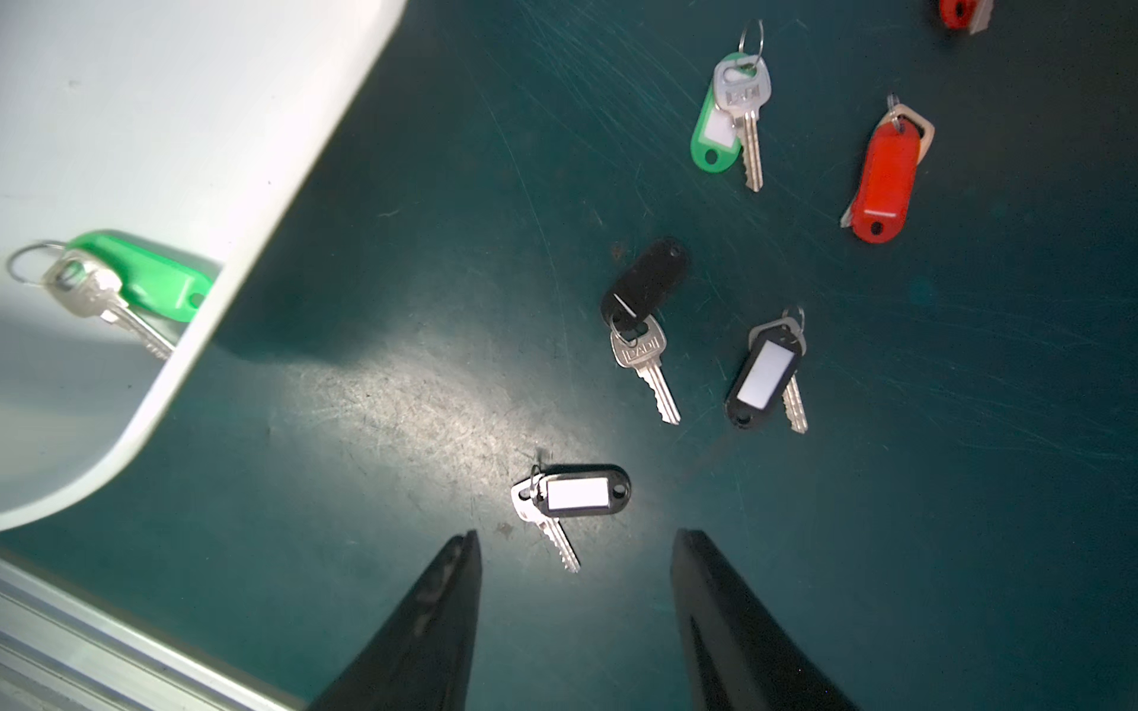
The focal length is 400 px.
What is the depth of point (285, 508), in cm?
21.1
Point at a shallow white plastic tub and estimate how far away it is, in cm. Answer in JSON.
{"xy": [154, 92], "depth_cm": 17.1}
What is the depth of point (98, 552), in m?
0.219
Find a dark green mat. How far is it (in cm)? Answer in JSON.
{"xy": [370, 400], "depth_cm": 20.2}
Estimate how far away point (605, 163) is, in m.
0.186
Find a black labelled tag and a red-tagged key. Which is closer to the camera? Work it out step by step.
Black labelled tag: pixel (578, 495), depth ≈ 20.0 cm
Red-tagged key: pixel (886, 178), depth ≈ 17.6 cm
Depths: 17.6 < 20.0
Closer: red-tagged key
